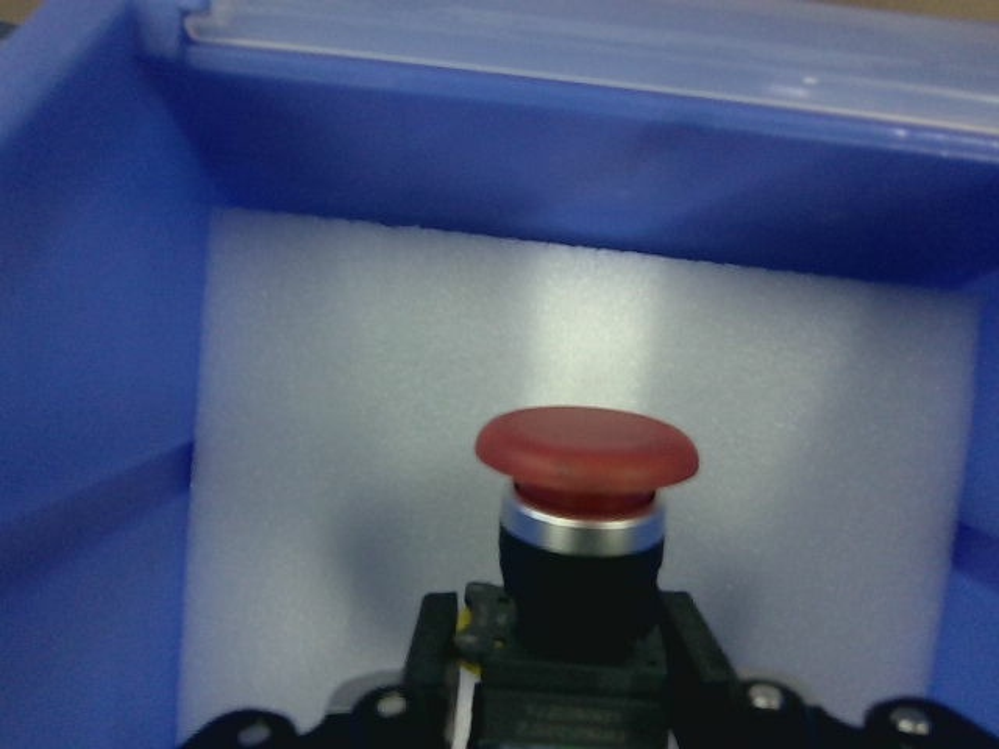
**Question:** Would you say the red-capped button at pixel (x=581, y=461) is less than 4 in from the gripper's fingertips?
**Answer:** Yes.

